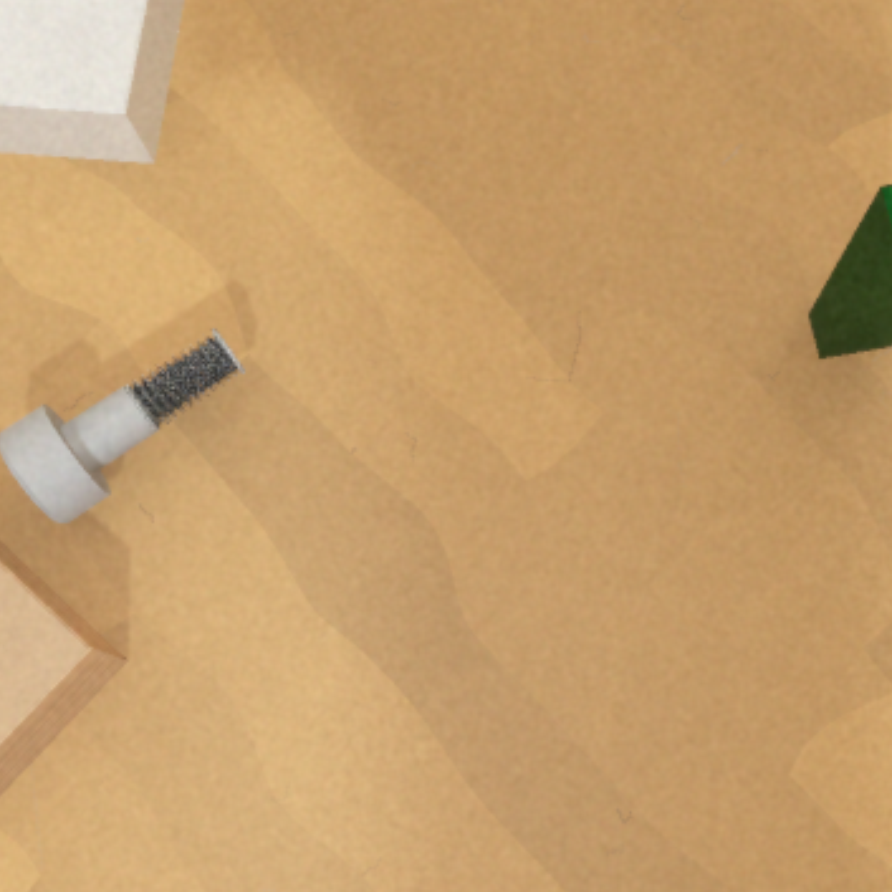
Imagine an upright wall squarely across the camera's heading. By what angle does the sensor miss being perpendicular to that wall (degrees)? About 16 deg
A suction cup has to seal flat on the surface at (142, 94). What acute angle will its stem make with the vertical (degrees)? About 89 deg
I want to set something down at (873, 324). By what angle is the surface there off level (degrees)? About 90 deg
